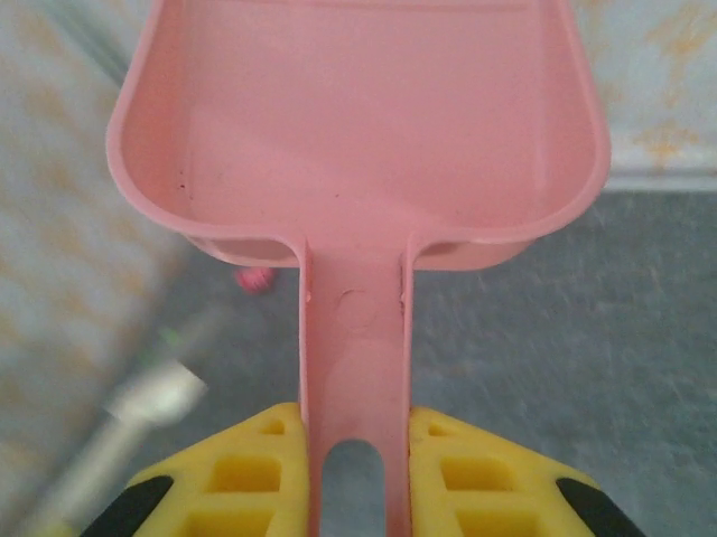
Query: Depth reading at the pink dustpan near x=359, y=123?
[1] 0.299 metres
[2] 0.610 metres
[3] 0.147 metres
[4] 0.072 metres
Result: 3
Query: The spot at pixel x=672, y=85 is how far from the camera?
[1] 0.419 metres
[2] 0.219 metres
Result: 1
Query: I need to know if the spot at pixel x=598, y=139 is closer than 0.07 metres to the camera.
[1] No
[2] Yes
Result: 1
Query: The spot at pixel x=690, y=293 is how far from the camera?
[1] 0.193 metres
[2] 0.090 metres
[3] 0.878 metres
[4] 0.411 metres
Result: 4
